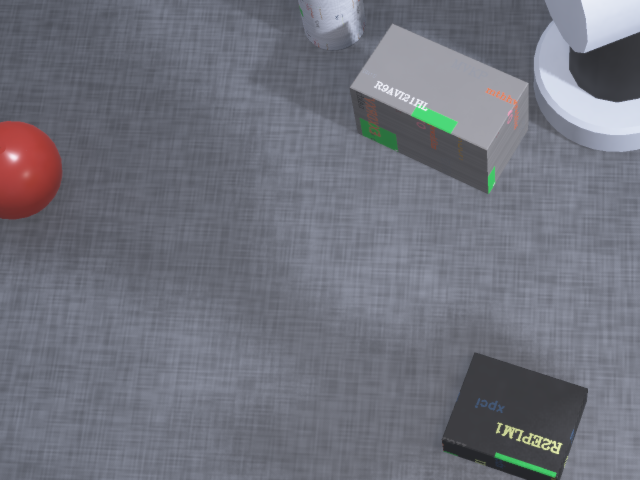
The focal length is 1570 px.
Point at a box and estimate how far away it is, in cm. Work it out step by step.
Position in the image: (440, 107)
Endpoints: (361, 70), (519, 143)
Apparent size = sqrt((519 - 361)^2 + (143 - 70)^2) = 174 px
True size ≈ 14.1 cm
Depth = focal length * true size / apparent size = 1570 * 14.1 / 174 = 127.2 cm
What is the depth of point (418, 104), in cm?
121.6
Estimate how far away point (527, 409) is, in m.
1.14
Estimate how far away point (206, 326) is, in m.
1.23
